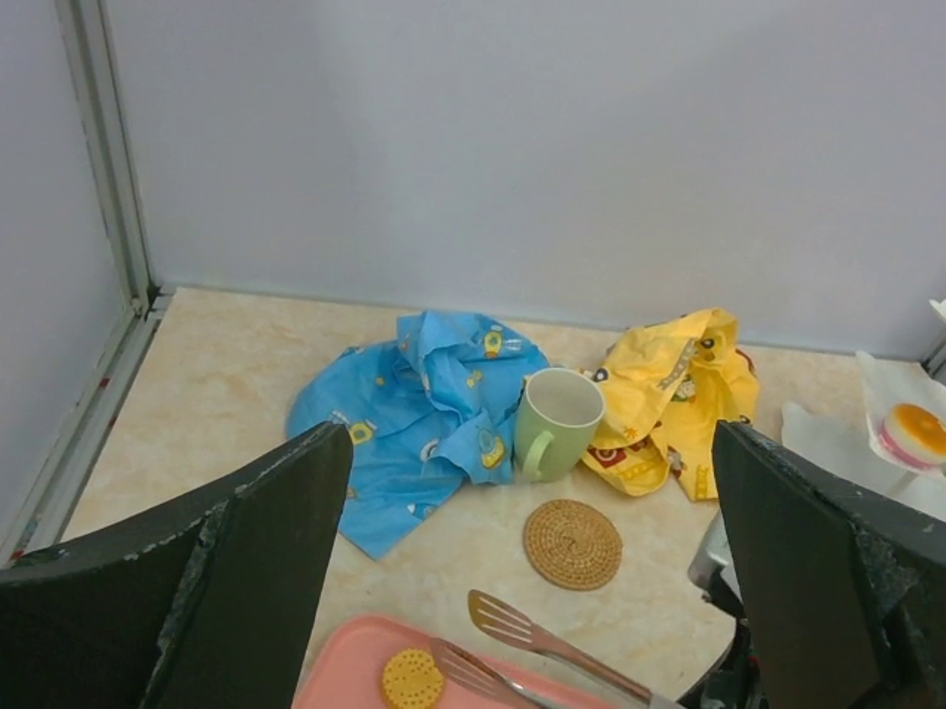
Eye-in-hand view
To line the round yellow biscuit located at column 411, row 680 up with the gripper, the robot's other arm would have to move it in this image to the right.
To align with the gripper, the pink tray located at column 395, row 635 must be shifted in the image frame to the right.
